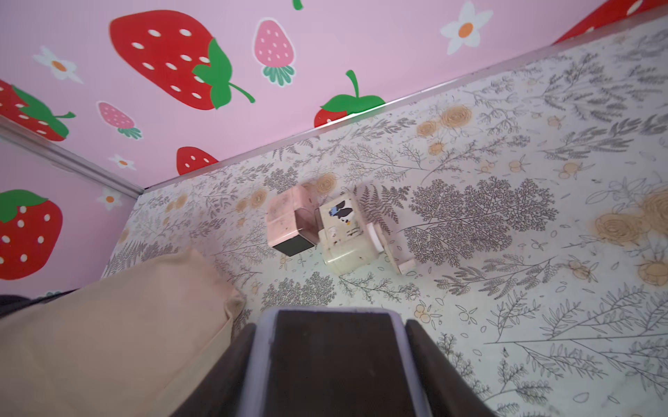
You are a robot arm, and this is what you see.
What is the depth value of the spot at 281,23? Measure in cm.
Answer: 35.0
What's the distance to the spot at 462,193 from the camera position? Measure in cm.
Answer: 29.1
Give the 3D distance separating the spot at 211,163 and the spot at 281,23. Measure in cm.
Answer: 40.5
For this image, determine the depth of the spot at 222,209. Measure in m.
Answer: 0.499
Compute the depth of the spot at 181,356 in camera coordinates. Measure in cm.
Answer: 26.6
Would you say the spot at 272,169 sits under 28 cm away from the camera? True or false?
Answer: false
